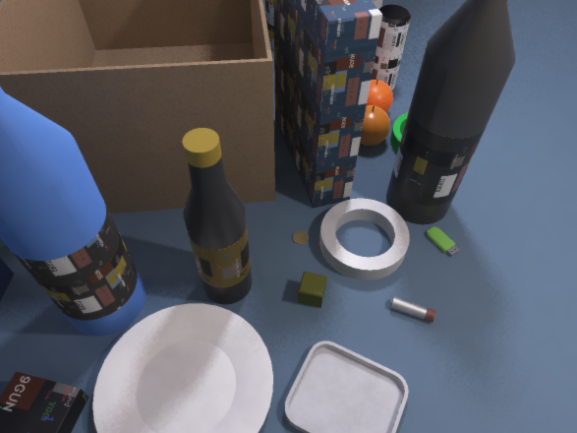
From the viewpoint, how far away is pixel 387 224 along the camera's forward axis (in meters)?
0.60

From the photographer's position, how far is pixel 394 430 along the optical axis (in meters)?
0.45

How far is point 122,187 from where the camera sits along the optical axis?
58.7cm

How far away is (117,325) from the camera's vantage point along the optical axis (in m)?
0.51

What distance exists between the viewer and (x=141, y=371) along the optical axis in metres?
0.49

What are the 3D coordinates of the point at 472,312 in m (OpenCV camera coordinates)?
(0.217, 0.113, 0.538)

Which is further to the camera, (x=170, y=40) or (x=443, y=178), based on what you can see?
(x=170, y=40)

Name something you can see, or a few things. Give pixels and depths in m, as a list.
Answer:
- battery (413, 309): 0.525 m
- bottle (452, 104): 0.465 m
- plug (442, 241): 0.591 m
- plate (184, 386): 0.478 m

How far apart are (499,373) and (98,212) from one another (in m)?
0.44

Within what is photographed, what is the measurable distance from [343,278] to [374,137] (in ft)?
0.76

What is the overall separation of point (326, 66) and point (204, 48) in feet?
1.58

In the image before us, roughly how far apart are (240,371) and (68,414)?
0.551 feet

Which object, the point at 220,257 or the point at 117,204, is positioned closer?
the point at 220,257

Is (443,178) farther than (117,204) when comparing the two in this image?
No

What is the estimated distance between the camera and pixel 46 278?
419mm

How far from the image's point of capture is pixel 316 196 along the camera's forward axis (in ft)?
2.02

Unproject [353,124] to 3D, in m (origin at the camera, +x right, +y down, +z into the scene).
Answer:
(0.075, -0.107, 0.531)

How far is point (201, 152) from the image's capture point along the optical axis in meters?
0.37
